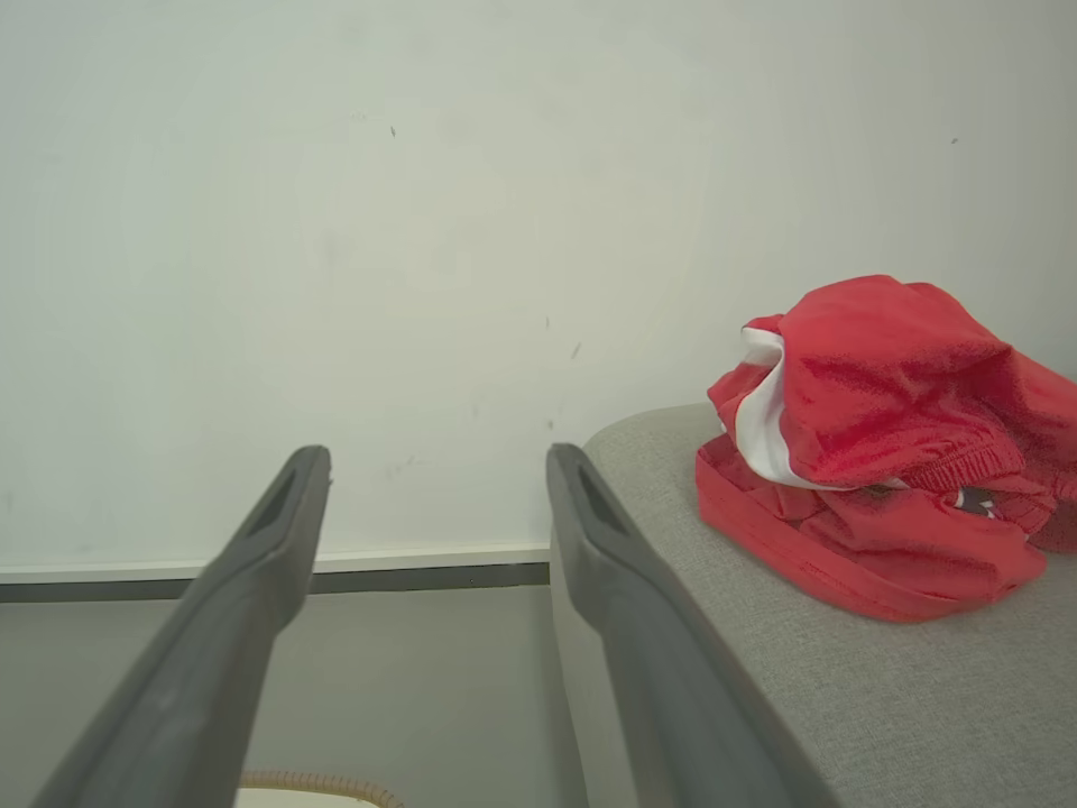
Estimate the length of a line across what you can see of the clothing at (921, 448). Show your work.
Real size ~ 14.6 cm
Opposite edges: (831, 601), (990, 333)
Size in the image = sqrt((990 - 831)**2 + (601 - 333)**2) = 312 px
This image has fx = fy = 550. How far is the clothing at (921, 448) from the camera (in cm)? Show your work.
Depth = focal length * real size / size in the image = 550 * 14.6 / 312 = 25.7 cm
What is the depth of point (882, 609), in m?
0.255
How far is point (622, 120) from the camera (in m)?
0.518
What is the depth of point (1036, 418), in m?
0.241
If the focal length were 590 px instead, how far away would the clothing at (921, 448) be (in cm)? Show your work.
Depth = focal length * real size / size in the image = 590 * 14.6 / 312 = 27.6 cm
